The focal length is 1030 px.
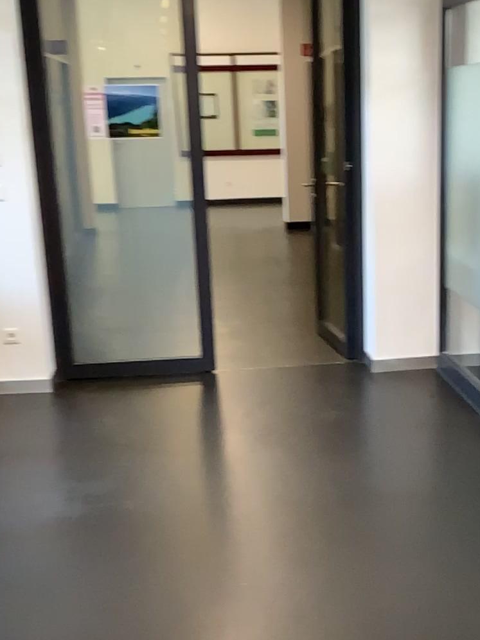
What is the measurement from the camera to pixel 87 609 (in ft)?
10.9

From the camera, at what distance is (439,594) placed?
3.29 metres

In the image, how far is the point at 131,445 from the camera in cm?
486

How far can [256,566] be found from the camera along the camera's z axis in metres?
3.59

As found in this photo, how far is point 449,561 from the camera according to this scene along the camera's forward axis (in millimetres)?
3539
